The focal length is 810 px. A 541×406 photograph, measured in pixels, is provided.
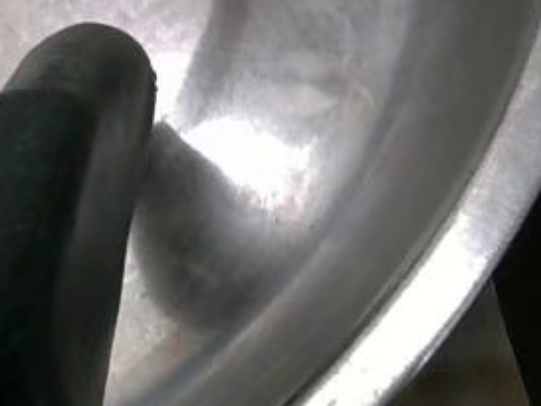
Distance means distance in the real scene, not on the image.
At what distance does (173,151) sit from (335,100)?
0.080 feet

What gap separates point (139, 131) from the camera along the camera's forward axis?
8.9 cm

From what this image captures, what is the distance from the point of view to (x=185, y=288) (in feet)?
0.344

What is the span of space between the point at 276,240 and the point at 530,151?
0.143 feet

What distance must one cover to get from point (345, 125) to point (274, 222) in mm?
16

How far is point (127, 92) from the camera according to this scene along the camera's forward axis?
3.38 inches

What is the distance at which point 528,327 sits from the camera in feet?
0.245

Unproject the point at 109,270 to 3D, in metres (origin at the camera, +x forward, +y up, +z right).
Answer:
(0.077, -0.006, -0.015)

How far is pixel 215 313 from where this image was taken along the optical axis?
4.04 inches

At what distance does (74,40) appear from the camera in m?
0.087

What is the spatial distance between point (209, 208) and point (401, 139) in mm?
28

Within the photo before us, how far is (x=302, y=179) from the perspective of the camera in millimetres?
105

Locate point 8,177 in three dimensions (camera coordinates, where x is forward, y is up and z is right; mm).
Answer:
(64, 2, -21)

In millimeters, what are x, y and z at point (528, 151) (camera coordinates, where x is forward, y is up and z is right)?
(67, 4, 22)

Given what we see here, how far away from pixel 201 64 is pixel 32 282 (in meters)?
0.066

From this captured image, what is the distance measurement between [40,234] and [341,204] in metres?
0.048

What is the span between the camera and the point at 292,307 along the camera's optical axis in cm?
9.7

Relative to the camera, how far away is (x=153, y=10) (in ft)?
0.410
